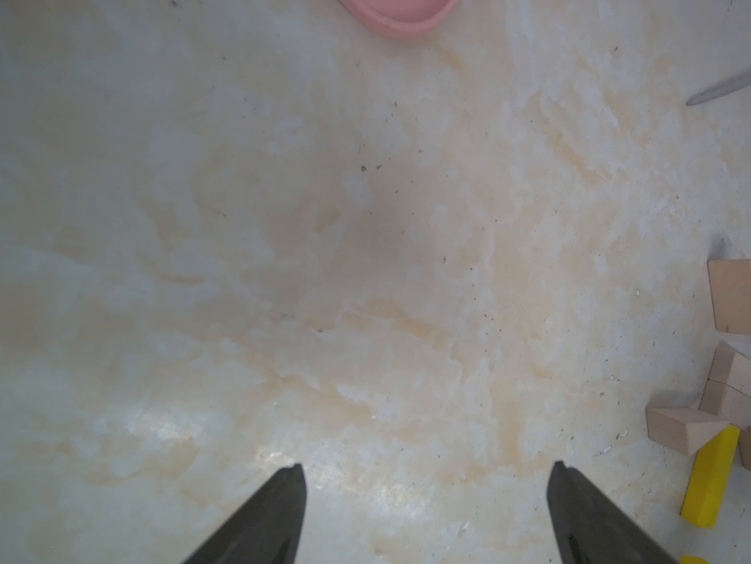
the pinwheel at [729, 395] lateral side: Right
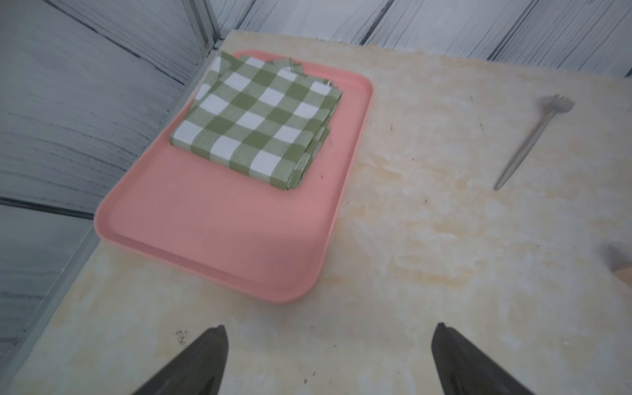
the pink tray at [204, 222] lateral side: Left
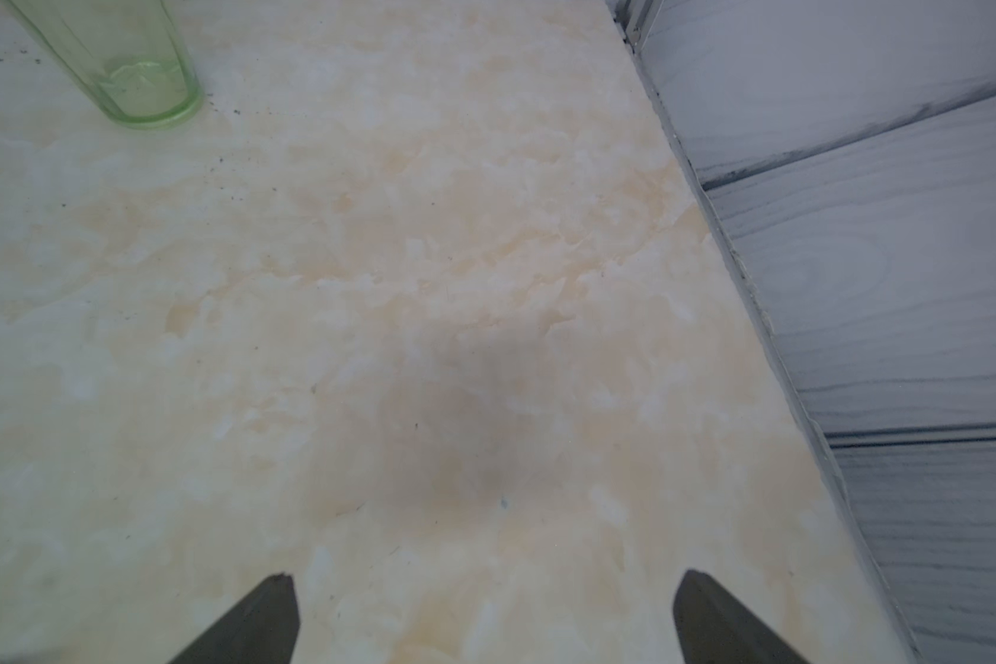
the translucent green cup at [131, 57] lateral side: Left
